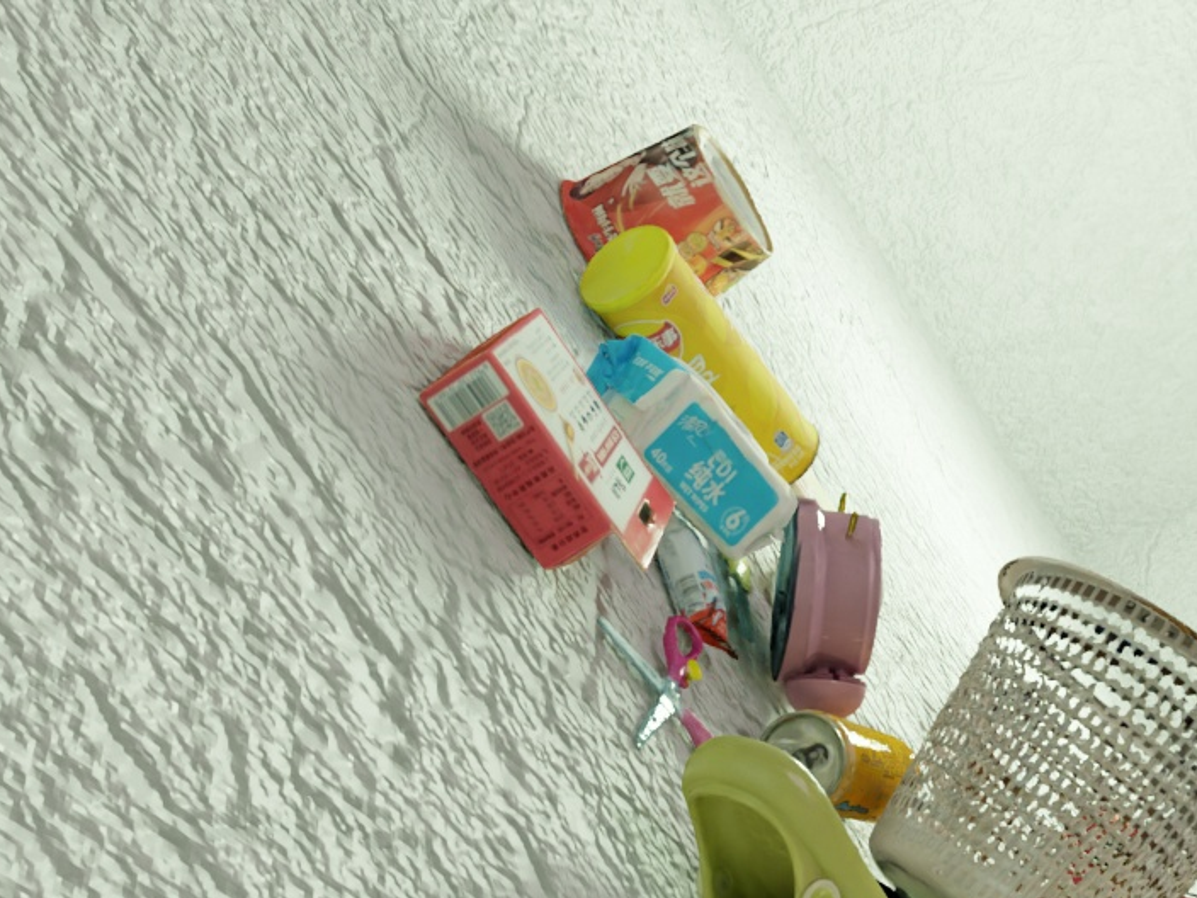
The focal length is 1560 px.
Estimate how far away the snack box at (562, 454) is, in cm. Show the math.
Edge pixels: (489, 337), (647, 566)
Actual span across the view: about 13.8 cm
Span in the image = sqrt((647 - 489)^2 + (566 - 337)^2) = 278 px
Depth = focal length * actual span / span in the image = 1560 * 13.8 / 278 = 77.4 cm
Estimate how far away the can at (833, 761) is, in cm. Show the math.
Edge pixels: (768, 724), (894, 790)
Actual span across the view: about 8.5 cm
Span in the image = sqrt((894 - 768)^2 + (790 - 724)^2) = 142 px
Depth = focal length * actual span / span in the image = 1560 * 8.5 / 142 = 93.4 cm
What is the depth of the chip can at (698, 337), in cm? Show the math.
Edge pixels: (605, 247), (811, 466)
Actual span across the view: about 21.2 cm
Span in the image = sqrt((811 - 605)^2 + (466 - 247)^2) = 301 px
Depth = focal length * actual span / span in the image = 1560 * 21.2 / 301 = 109.9 cm
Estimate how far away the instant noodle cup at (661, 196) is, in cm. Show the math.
Edge pixels: (582, 254), (745, 184)
Actual span across the view: about 13.0 cm
Span in the image = sqrt((745 - 582)^2 + (254 - 184)^2) = 177 px
Depth = focal length * actual span / span in the image = 1560 * 13.0 / 177 = 114.6 cm
